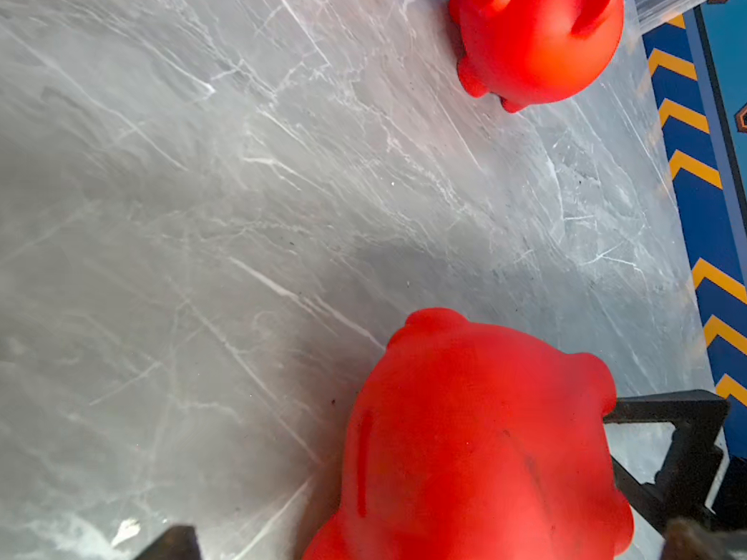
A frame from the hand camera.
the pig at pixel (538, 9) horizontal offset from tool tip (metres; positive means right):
0.06
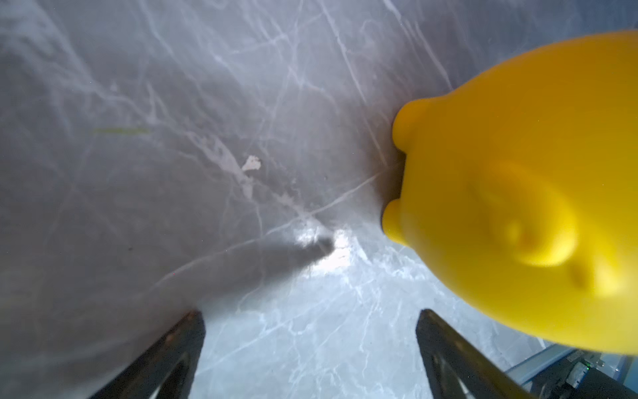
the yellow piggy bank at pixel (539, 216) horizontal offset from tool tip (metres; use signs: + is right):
0.06
